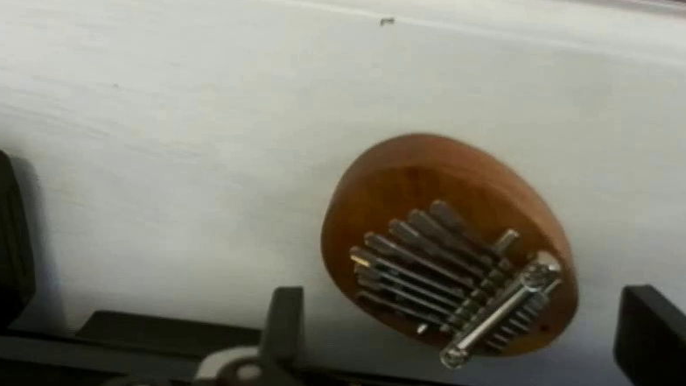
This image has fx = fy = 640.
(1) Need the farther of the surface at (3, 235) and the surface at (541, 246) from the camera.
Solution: the surface at (3, 235)
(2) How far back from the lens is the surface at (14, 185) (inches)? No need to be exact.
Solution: 7 inches
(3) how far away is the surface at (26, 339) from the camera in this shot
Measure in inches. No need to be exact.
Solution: 7 inches
